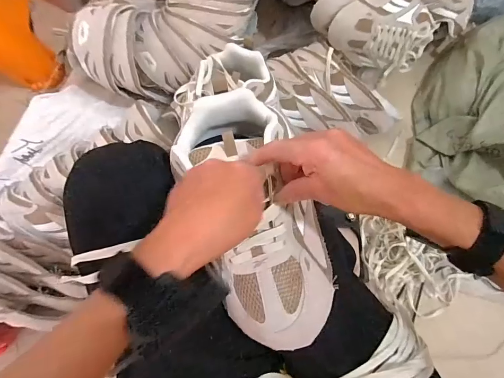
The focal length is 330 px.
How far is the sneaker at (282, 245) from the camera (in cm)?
32.7
